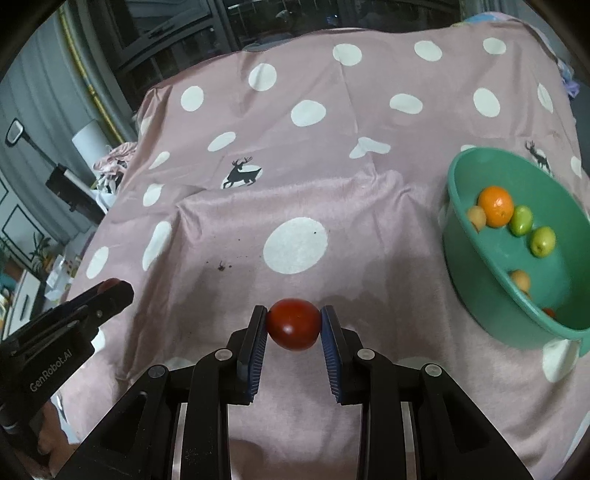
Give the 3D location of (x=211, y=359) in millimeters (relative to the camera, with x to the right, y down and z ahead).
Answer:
(-31, 39, 74)

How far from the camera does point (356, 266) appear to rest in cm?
19.8

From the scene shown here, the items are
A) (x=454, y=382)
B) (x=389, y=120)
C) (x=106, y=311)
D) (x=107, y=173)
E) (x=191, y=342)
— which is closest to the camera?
(x=454, y=382)

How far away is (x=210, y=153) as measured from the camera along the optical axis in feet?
1.37

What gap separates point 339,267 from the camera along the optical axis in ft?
0.67

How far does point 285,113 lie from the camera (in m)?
0.39

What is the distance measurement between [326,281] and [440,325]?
0.346 feet

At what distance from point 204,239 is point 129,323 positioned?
0.14m

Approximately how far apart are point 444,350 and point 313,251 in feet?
0.49

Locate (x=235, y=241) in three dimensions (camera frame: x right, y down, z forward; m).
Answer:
(-0.068, -0.014, 0.257)

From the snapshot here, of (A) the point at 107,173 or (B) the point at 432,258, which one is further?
(A) the point at 107,173

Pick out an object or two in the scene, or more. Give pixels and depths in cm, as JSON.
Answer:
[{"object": "green bowl", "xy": [479, 291], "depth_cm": 11.4}]

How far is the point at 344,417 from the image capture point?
12.7 centimetres

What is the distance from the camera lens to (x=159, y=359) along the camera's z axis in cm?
18.4

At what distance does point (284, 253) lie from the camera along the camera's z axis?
0.23 meters

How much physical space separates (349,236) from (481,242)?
0.13 meters

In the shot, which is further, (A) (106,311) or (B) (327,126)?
(B) (327,126)

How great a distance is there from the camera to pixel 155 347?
18.8 cm
